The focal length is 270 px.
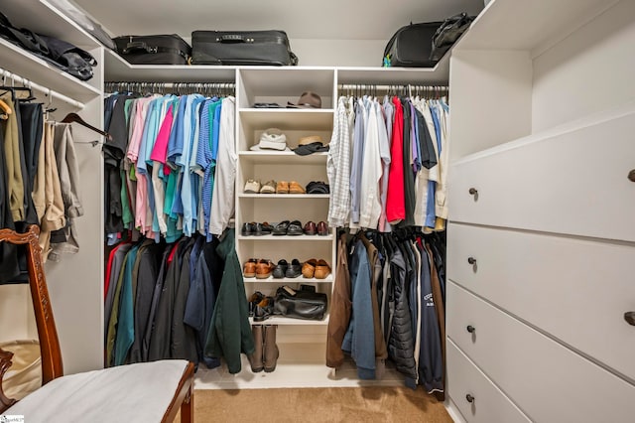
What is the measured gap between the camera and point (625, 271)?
2.16ft

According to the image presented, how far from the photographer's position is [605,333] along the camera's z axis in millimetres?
694

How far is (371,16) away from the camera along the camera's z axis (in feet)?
5.83

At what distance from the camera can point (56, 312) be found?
1459mm

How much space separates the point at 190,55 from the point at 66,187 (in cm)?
112

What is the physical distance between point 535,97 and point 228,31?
1.85 meters

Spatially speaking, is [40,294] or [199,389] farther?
[199,389]

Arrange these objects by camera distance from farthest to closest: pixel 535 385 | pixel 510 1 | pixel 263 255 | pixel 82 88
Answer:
pixel 263 255 > pixel 82 88 > pixel 510 1 > pixel 535 385

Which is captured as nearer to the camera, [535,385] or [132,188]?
[535,385]

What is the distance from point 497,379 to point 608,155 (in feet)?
2.95

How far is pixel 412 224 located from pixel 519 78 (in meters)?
0.96

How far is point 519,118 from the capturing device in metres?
1.45

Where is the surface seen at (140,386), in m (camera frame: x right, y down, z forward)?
(-0.63, 0.63, 0.97)

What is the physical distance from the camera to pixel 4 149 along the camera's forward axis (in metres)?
0.98

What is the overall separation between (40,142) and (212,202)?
2.44 feet

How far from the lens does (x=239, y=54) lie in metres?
1.67

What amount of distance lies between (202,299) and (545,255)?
64.3 inches

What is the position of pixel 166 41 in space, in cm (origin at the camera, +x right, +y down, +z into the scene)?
(-94, -105, 168)

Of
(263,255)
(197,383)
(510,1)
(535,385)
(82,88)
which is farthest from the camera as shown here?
(263,255)

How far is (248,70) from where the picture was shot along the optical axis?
1.68 m

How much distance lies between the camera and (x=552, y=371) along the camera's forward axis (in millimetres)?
839

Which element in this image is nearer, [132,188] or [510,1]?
[510,1]

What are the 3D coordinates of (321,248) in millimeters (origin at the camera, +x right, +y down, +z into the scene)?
(34, 287, 2088)
